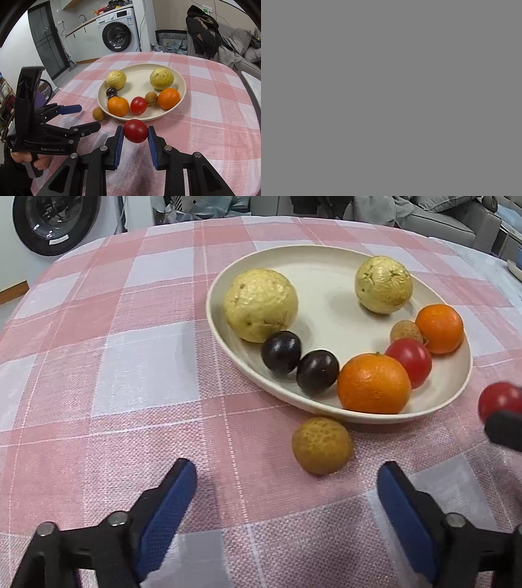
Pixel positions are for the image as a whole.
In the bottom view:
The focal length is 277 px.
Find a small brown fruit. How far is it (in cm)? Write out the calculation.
Location: (322, 446)
Edges: (303, 423), (341, 468)
Apparent size = √((341 − 303)² + (468 − 423)²) = 59 px
Actual size ≈ 2.7 cm
Depth = focal length × actual size ÷ apparent size = 277 × 2.7 ÷ 59 = 12.7 cm
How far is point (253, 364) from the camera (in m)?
0.17
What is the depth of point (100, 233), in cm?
86.9
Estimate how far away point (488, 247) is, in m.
1.21
